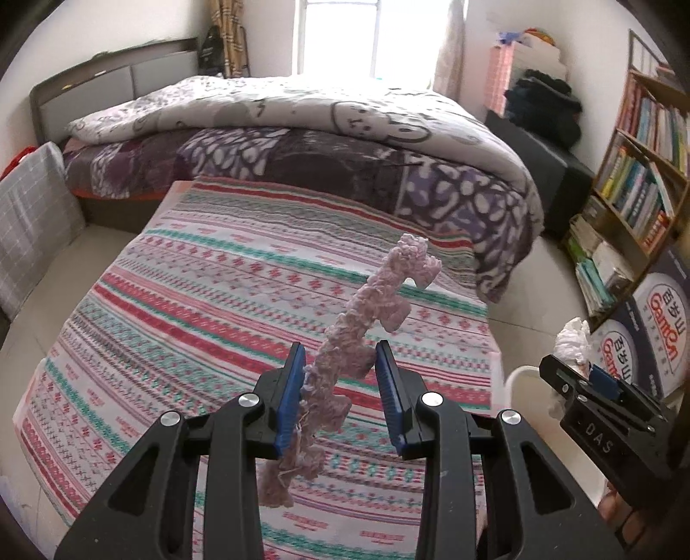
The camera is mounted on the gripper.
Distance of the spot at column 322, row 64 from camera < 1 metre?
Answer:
no
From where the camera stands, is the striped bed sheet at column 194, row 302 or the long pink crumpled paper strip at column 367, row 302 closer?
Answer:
the long pink crumpled paper strip
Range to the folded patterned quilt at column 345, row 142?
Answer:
0.465 metres
